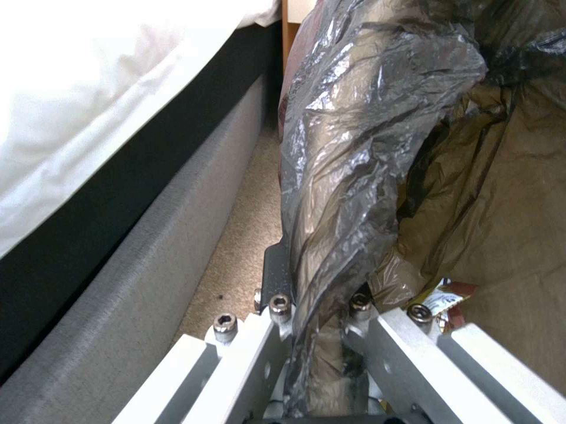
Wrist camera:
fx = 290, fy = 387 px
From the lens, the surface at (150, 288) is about 16.3 inches away.
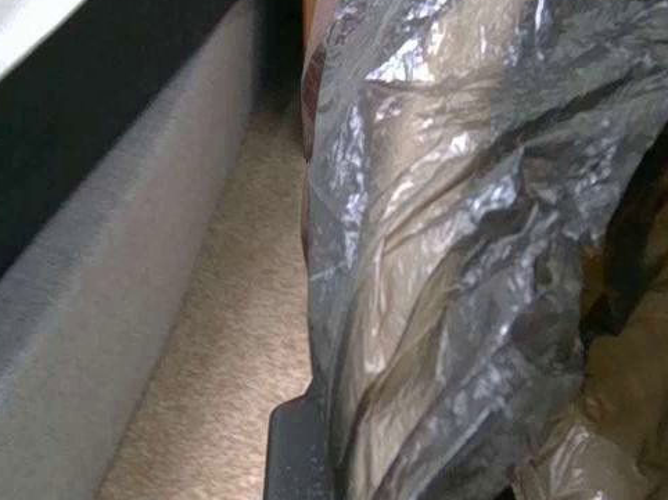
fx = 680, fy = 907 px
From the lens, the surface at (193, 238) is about 26.7 inches away.
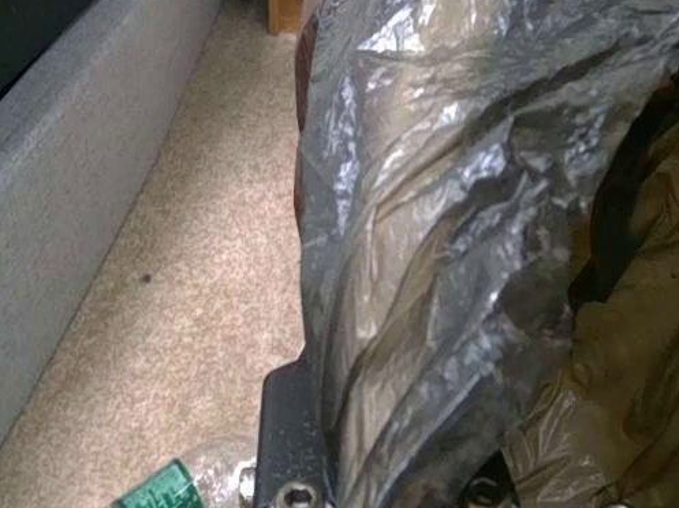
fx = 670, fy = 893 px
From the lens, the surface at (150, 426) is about 22.4 inches away.
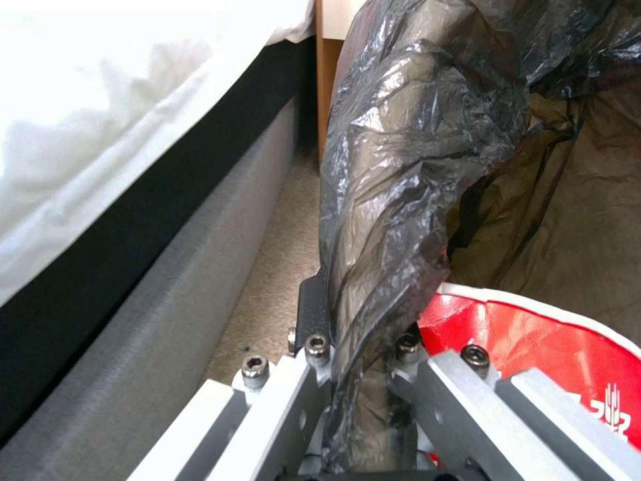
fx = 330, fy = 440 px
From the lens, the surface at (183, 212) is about 17.6 inches away.
